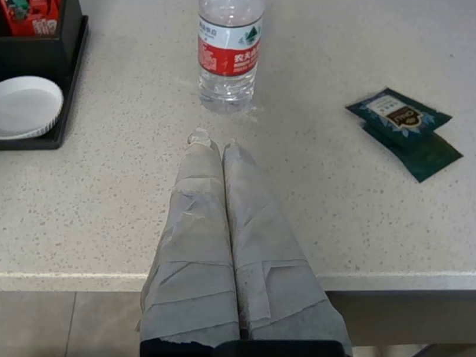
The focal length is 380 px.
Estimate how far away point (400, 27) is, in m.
0.539
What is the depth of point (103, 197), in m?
0.378
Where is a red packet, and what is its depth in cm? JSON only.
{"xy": [30, 0], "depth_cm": 46.5}
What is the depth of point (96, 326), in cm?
109.0
